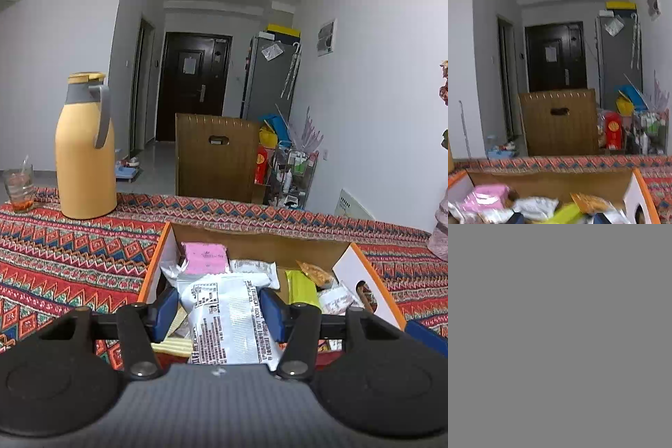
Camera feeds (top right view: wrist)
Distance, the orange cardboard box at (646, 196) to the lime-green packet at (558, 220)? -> approximately 0.12 meters
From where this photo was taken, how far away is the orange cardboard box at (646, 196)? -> approximately 0.29 meters
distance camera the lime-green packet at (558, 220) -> approximately 0.28 meters
